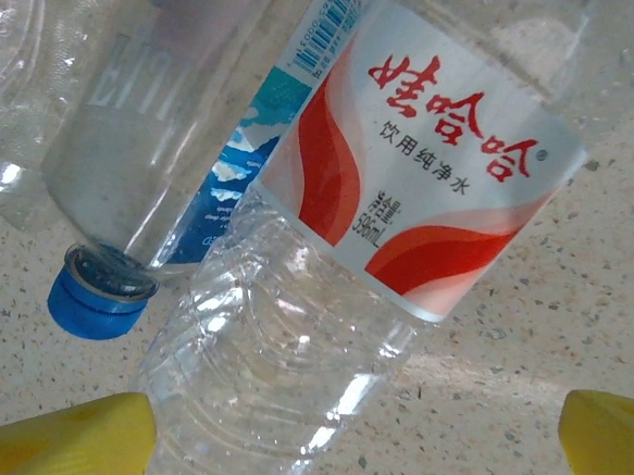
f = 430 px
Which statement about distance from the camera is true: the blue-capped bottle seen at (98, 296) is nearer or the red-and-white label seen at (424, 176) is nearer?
the red-and-white label is nearer
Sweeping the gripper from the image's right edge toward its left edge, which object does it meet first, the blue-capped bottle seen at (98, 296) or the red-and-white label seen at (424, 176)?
the red-and-white label
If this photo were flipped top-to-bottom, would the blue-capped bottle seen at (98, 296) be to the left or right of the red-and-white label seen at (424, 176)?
left
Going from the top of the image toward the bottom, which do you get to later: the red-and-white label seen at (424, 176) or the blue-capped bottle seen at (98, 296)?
the blue-capped bottle
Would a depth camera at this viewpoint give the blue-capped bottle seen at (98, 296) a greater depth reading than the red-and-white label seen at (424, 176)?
yes
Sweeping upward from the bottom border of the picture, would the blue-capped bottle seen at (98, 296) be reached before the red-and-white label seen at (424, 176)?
yes
